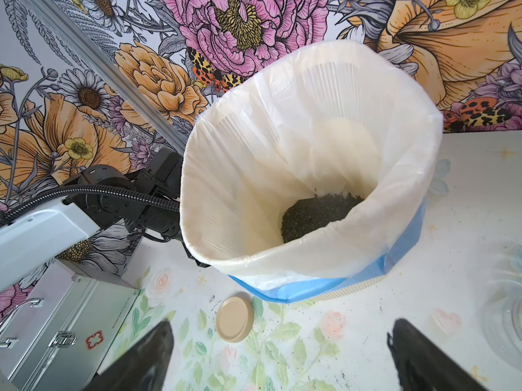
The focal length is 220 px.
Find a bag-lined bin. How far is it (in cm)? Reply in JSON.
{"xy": [231, 188], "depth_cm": 33.7}
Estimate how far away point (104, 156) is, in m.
0.661
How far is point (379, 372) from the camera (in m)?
0.342
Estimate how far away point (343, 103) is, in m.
0.314
